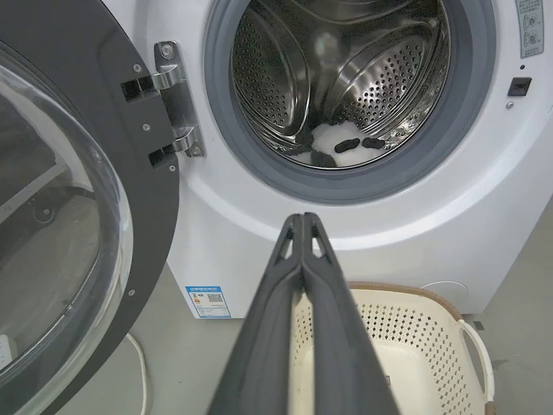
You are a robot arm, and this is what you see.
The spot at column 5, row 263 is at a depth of 293 millimetres.
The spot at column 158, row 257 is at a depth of 390 millimetres.
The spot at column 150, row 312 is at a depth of 695 millimetres.
